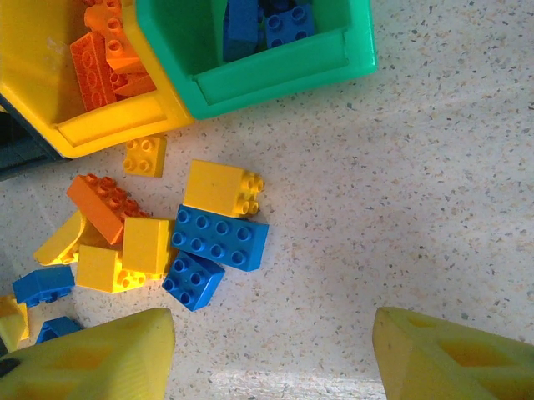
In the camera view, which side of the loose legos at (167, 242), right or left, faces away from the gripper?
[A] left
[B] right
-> A
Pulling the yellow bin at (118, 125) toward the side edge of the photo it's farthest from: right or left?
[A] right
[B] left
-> A
